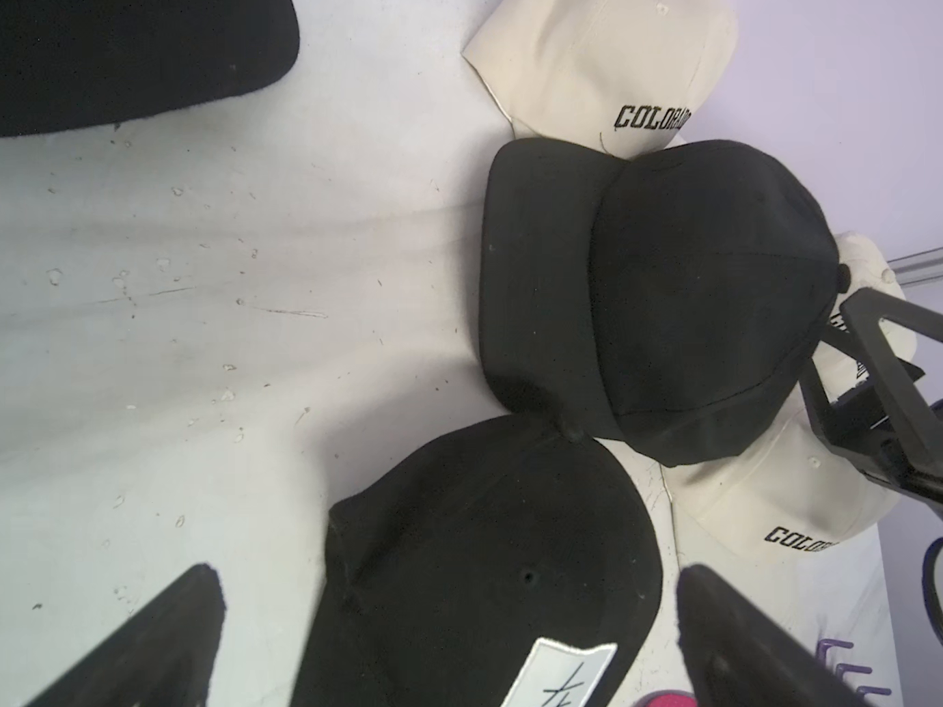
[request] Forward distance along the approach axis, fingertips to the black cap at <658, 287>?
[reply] 173 millimetres.
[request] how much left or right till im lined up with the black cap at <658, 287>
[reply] Right: 112 millimetres.
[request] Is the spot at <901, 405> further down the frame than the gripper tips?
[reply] No.
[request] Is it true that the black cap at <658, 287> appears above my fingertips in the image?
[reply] Yes.
